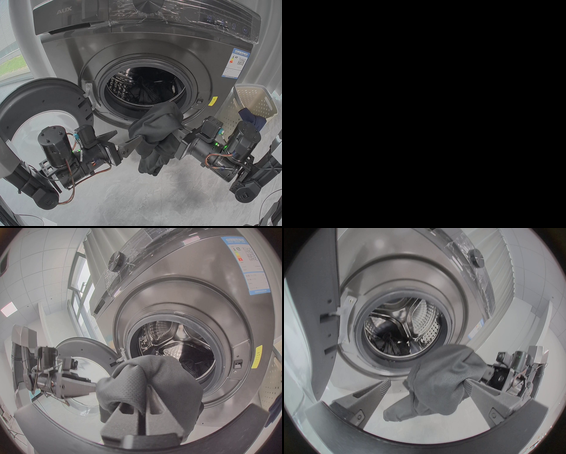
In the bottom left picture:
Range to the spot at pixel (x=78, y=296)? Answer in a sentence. That's 1.995 meters.
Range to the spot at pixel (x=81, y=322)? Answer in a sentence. That's 2.600 meters.
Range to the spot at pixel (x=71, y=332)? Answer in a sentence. That's 2.638 meters.
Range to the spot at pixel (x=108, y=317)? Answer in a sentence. That's 0.283 meters.
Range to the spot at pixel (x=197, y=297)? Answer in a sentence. That's 0.113 meters.
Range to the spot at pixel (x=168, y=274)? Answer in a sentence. That's 0.118 meters.
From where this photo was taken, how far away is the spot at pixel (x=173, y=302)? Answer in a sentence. The camera is 0.146 meters from the spot at pixel (x=173, y=302).
